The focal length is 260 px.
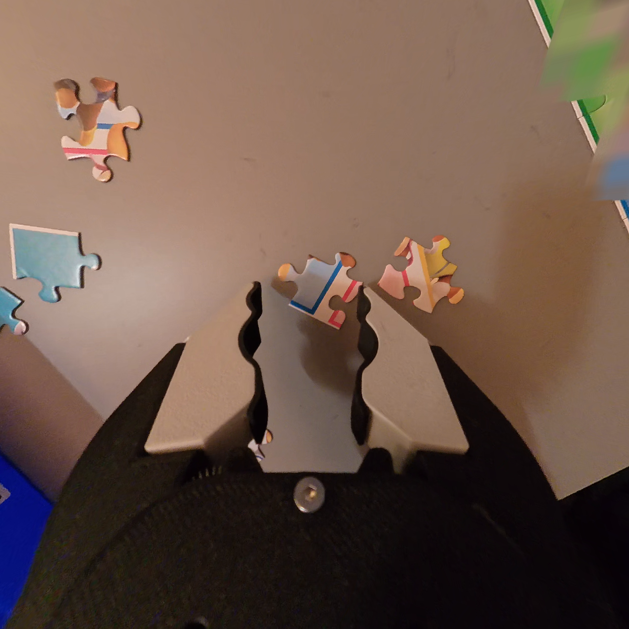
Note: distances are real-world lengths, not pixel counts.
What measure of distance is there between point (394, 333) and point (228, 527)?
0.08 meters

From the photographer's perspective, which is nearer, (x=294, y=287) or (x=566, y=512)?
(x=294, y=287)

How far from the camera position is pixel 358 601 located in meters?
0.04

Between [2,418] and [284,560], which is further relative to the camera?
[2,418]

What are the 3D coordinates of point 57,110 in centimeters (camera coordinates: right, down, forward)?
(-13.9, -11.0, 14.3)

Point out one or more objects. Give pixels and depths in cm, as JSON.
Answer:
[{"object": "grey tabletop", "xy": [306, 136], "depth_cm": 14.6}]

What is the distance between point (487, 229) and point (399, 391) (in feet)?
0.44

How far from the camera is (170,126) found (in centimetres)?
14.5

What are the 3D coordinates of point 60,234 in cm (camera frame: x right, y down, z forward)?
(-14.9, -4.7, 15.5)

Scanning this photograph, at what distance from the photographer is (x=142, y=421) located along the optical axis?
67mm

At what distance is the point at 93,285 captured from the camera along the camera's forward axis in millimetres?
161

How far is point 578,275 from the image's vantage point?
0.531 ft

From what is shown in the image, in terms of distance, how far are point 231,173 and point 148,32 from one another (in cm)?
7.7

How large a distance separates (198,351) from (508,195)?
0.603ft

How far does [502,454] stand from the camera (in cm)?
6.1

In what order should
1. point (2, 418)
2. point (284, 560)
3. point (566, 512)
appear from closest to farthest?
1. point (284, 560)
2. point (2, 418)
3. point (566, 512)

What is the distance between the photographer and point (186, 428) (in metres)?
0.07

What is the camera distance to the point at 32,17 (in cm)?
13.4
